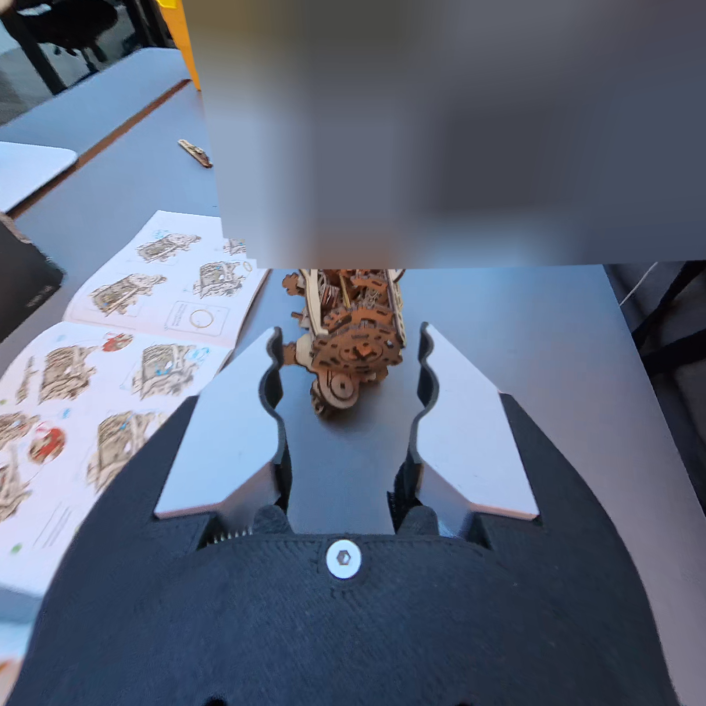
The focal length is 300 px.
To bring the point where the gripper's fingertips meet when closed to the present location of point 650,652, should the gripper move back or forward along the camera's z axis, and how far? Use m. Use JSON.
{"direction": "back", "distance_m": 0.109}

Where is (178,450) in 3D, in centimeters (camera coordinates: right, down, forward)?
(-4.3, 2.4, 7.4)

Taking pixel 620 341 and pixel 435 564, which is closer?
pixel 435 564

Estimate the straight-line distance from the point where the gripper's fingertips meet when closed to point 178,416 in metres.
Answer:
0.09

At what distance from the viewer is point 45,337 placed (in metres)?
0.22

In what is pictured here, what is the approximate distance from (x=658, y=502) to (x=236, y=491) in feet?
0.76

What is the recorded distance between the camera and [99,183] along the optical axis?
34.0 centimetres

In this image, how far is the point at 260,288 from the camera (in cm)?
25.7

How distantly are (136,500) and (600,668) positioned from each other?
0.272 feet

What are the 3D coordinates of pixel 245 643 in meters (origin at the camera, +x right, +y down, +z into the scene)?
(-0.015, 0.041, 0.041)

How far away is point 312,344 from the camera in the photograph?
158mm

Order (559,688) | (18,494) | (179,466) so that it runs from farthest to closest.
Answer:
1. (18,494)
2. (179,466)
3. (559,688)

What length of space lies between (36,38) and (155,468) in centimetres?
325.7

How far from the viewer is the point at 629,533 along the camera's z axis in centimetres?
16.1

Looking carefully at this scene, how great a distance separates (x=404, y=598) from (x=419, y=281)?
0.805 ft

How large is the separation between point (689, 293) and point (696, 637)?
195 millimetres

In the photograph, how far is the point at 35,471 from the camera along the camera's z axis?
0.17m

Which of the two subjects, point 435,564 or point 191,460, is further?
point 191,460

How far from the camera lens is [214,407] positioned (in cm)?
8.6

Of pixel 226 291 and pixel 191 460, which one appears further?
pixel 226 291

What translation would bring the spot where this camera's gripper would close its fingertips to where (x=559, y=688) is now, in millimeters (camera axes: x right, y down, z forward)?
(27, 57, -115)

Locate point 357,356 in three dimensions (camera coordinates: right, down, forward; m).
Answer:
(0.002, 0.002, 0.157)

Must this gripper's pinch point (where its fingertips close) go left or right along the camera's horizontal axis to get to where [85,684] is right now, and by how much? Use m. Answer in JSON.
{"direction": "left", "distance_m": 0.034}

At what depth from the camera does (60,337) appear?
21.9 cm

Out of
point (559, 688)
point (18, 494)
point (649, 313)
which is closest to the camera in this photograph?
point (559, 688)

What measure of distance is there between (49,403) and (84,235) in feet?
0.62

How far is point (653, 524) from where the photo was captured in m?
0.16
